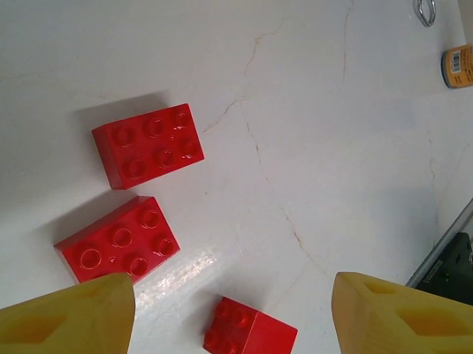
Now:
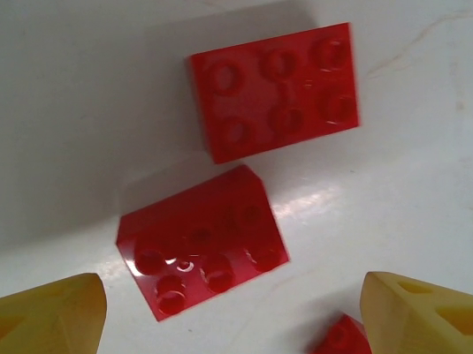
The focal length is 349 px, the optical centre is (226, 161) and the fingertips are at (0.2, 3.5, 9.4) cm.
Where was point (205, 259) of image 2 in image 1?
[126, 255]
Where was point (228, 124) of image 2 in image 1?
[130, 162]
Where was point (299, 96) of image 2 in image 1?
[168, 143]
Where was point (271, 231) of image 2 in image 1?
[166, 229]
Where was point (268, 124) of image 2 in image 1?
[153, 160]
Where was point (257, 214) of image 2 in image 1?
[156, 218]
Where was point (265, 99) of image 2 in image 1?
[150, 146]
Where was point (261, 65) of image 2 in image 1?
[144, 128]
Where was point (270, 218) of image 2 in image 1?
[164, 220]
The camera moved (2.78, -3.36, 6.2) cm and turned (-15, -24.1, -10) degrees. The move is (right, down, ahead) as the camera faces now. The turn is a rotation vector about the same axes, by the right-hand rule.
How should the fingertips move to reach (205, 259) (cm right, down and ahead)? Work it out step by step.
In image 1: (126, 255)
Lens distortion: small
Corrected for the turn = (126, 255) rotated by (15, 24.1, 10) degrees = (271, 154)
Shift in y = 154 - 259 = -105 px
Pixels from centre = 154 - 161 = -7 px
Depth = (focal length * move down - pixels from centre * move ahead) / shift = (349 * (-3.36) - (-7) * 6.2) / (-105) = (-1172.64 - (-43.4)) / (-105) = -1129.24 / (-105) = 10.8 cm
Right of the camera = (x - centre x) * depth / focal length = (205 - 226) * 10.8 / 349 = -0.6 cm
Down from the camera = (y - centre y) * depth / focal length = (259 - 161) * 10.8 / 349 = 3.0 cm
From the fingertips = (right, down, depth) - fingertips = (-0.6, 3.0, 10.8) - (0.2, 3.5, 9.4) = (-0.8, -0.5, 1.4) cm
Between the fingers? maybe
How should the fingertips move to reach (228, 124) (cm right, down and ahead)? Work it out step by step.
In image 1: (130, 162)
Lens distortion: small
Corrected for the turn = (130, 162) rotated by (15, 24.1, 10) degrees = (288, 65)
Shift in x = 288 - 228 = 60 px
Pixels from centre = 288 - 226 = 62 px
Depth = (focal length * move right - pixels from centre * move ahead) / shift = (349 * 2.78 - 62 * 6.2) / 60 = (970.22 - 384.4) / 60 = 585.82 / 60 = 9.8 cm
Right of the camera = (x - centre x) * depth / focal length = (228 - 226) * 9.8 / 349 = 0.1 cm
Down from the camera = (y - centre y) * depth / focal length = (124 - 161) * 9.8 / 349 = -1.0 cm
From the fingertips = (right, down, depth) - fingertips = (0.1, -1.0, 9.8) - (0.2, 3.5, 9.4) = (-0.1, -4.5, 0.4) cm
Between the fingers? no
